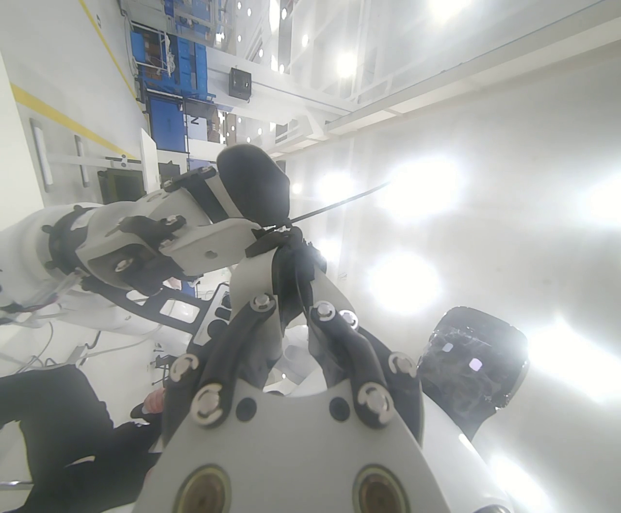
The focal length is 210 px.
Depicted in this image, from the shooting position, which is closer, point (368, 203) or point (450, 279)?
point (450, 279)

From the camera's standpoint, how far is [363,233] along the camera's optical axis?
362.0cm

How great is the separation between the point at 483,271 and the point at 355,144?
259.4 centimetres

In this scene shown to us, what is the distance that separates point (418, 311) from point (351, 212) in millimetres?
1917

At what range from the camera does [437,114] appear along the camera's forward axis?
232.8 cm

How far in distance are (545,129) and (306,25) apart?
15.577ft

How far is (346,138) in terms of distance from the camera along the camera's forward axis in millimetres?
3669

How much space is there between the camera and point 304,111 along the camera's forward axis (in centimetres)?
356.1

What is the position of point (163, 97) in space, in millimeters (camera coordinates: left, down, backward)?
(2873, -3321, -4590)

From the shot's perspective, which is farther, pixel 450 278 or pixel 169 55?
pixel 169 55

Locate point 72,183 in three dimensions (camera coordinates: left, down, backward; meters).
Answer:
(1.924, -0.605, -1.837)

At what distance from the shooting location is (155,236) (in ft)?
0.469

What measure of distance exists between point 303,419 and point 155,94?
6379 mm

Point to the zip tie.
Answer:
(339, 203)

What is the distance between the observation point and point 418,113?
2470mm

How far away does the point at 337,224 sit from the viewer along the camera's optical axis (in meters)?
4.183

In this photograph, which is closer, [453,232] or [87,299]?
[87,299]

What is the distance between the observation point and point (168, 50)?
4189 millimetres
